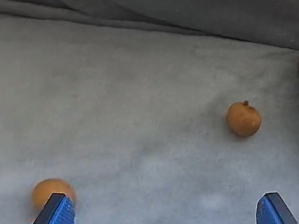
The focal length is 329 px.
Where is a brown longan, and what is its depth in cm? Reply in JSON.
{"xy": [243, 120], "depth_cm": 25.8}
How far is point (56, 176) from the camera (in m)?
0.21
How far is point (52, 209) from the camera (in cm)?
10.2
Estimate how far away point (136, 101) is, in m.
0.26
